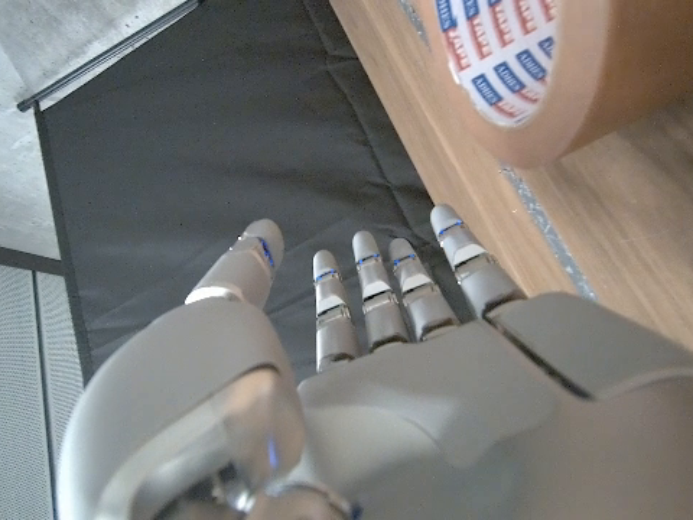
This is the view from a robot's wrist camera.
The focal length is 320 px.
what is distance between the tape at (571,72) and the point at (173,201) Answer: 0.77 meters
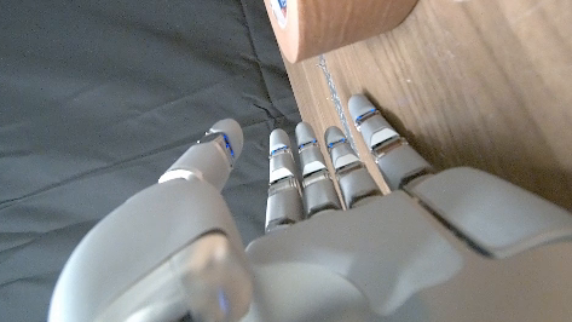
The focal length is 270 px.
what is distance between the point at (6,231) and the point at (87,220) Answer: 0.19 meters
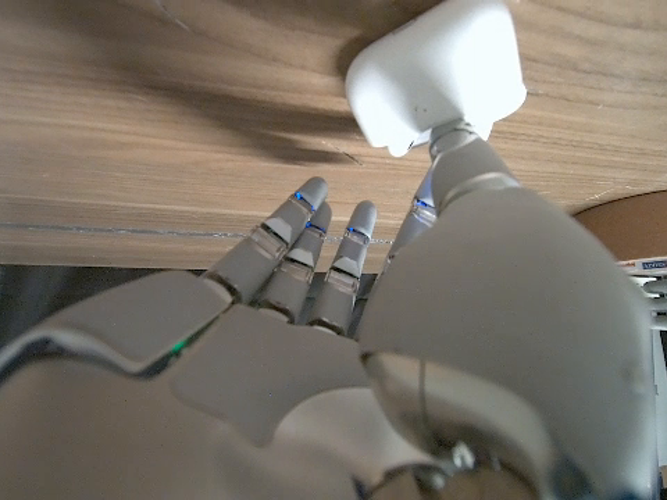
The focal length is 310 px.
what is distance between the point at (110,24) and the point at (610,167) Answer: 0.28 meters
